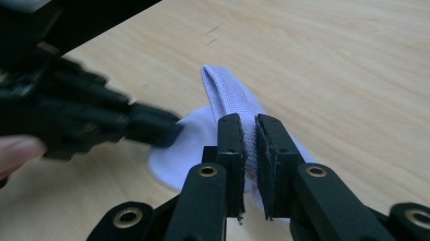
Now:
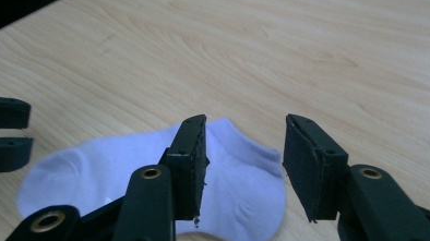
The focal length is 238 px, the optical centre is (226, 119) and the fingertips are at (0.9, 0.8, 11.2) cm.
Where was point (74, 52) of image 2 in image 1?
[184, 41]
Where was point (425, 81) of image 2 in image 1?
out of view
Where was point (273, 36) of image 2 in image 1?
[383, 31]
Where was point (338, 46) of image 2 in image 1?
out of view
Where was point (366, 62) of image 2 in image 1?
out of view
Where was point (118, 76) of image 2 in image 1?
[226, 63]
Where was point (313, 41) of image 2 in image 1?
out of view
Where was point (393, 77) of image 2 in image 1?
out of view
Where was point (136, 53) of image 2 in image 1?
[241, 43]
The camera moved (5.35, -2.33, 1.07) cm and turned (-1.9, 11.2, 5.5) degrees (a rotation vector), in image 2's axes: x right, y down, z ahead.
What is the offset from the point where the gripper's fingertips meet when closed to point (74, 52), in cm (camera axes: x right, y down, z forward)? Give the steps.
Match in image 1: (184, 41)
Lens distortion: small
With the camera's turn undone = (184, 41) rotated by (1.9, -11.2, -5.5) degrees = (124, 34)
Parallax in x = 124 - 74 = 50 px
Pixels from centre = 124 - 226 = -102 px
Depth = (focal length * move right - pixels from centre * move ahead) / parallax = (238 * 5.35 - (-102) * 1.07) / 50 = (1273.3 - (-109.14)) / 50 = 1382.44 / 50 = 27.6 cm
Right of the camera: about -17.8 cm
Down from the camera: about -7.8 cm
Offset = (right, down, depth) - fingertips = (-17.8, -7.8, 27.6) - (0.9, 0.8, 11.2) = (-18.7, -8.6, 16.4) cm
Would closing now pinch that exact spot? no
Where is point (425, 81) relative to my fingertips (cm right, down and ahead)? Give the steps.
Match in image 1: out of view, so can't triangulate
Estimated depth: about 20.9 cm
Right of the camera: about 17.7 cm
Down from the camera: about -3.4 cm
Offset = (right, down, depth) - fingertips = (17.7, -3.4, 20.9) - (0.9, 0.8, 11.2) = (16.8, -4.2, 9.7) cm
Would closing now pinch that exact spot? no
